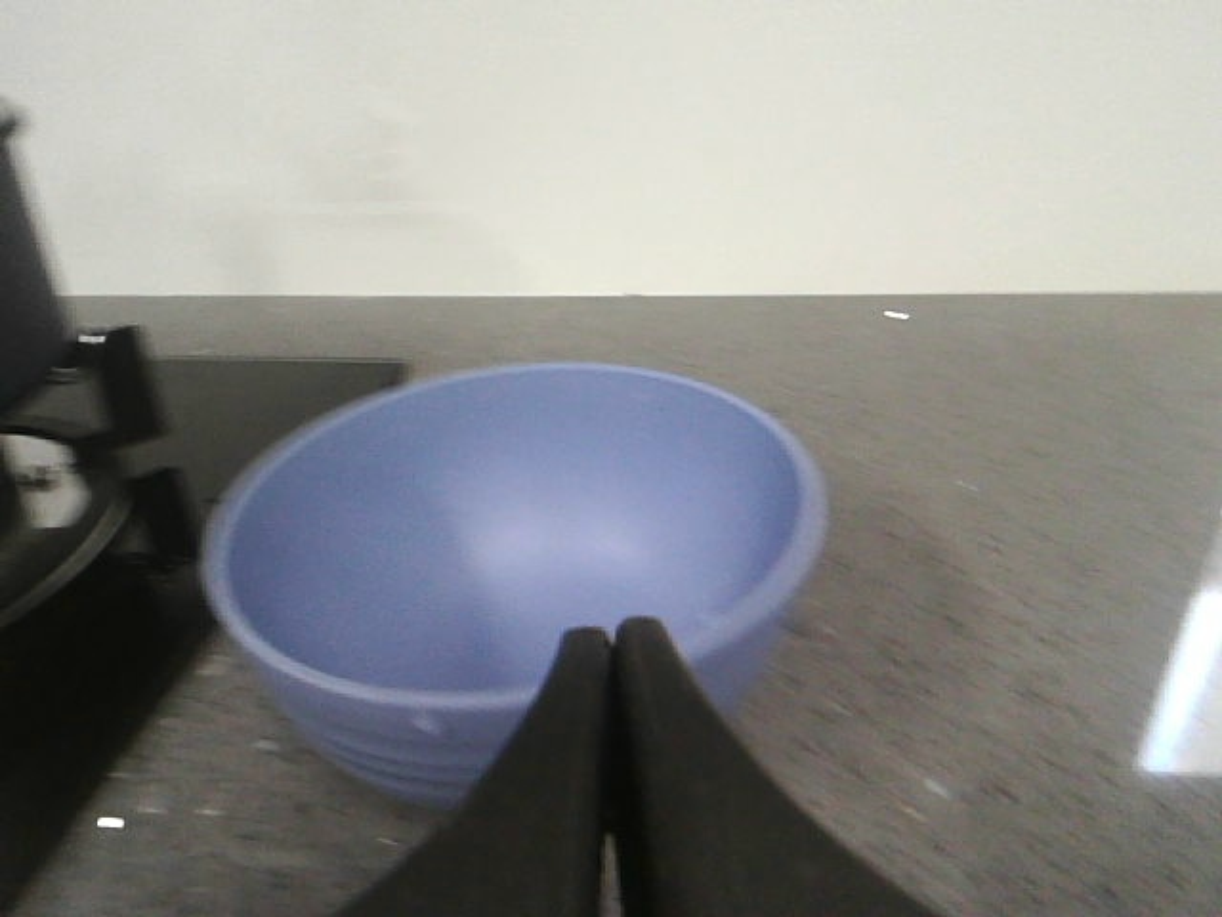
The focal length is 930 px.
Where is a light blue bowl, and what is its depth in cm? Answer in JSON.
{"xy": [405, 558], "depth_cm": 27.9}
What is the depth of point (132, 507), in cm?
36.1
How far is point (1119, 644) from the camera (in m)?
0.283
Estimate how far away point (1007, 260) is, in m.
0.539
